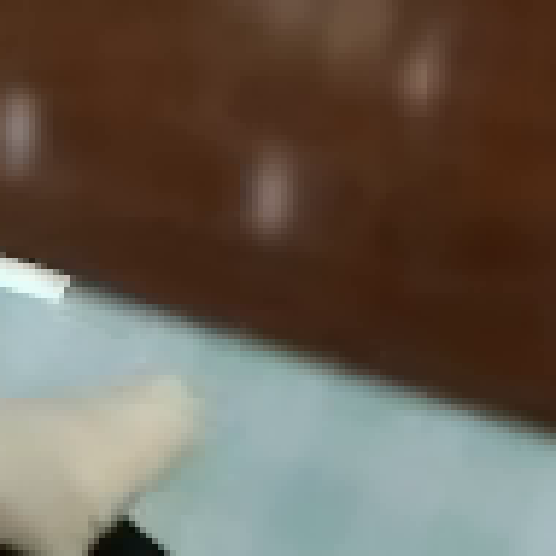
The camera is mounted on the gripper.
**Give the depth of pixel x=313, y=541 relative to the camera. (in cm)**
Around 64.9 centimeters.

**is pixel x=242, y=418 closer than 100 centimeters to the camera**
Yes.

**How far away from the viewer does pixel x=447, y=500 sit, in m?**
Around 0.655 meters.

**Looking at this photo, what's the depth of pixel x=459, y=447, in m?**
Around 0.666 meters.

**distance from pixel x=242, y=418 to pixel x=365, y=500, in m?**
Around 0.072 meters.

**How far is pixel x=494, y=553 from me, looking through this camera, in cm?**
Around 64.2 centimeters.

